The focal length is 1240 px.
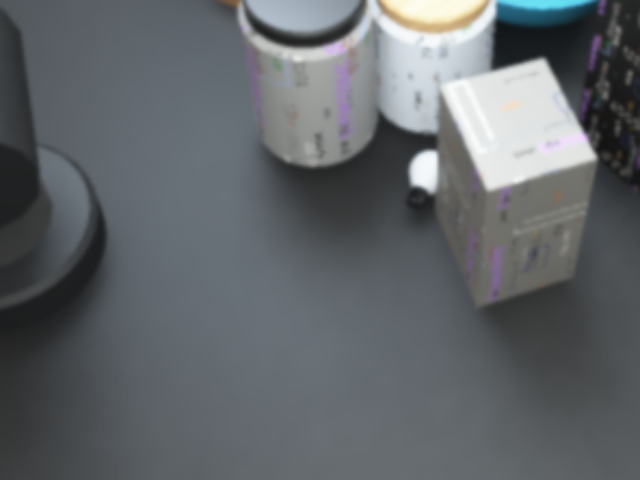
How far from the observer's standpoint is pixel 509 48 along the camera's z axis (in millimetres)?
873

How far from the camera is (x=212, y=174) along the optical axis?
0.830 m

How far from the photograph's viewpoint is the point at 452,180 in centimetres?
72.8

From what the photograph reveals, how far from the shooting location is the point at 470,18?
29.38 inches

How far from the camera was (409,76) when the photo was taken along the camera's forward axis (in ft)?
2.573
